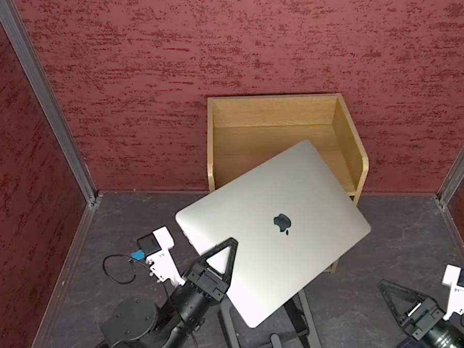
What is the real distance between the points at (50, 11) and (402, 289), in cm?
94.3
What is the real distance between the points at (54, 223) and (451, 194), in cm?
124.5
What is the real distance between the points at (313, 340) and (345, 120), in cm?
51.0
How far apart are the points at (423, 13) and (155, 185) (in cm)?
88.9
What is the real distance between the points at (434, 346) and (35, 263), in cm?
93.4
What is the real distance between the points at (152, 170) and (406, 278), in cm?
83.7
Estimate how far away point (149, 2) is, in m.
0.814
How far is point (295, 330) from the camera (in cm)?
91.9
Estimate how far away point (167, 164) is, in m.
1.176
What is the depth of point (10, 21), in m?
0.828
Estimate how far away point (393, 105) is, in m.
1.016
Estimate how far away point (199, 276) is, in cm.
51.1
